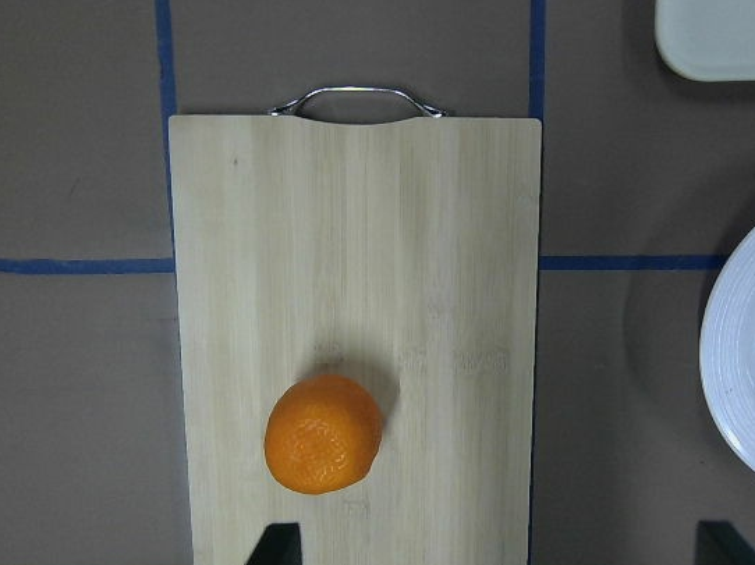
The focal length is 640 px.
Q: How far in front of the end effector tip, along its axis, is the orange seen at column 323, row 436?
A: Around 0.220 meters forward.
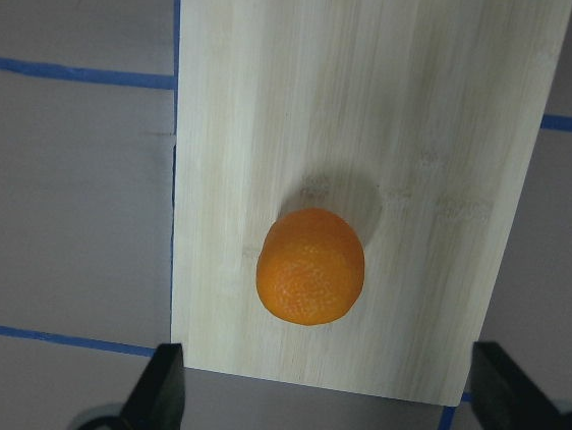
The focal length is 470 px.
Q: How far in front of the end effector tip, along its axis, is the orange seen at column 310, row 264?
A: Around 0.101 meters forward.
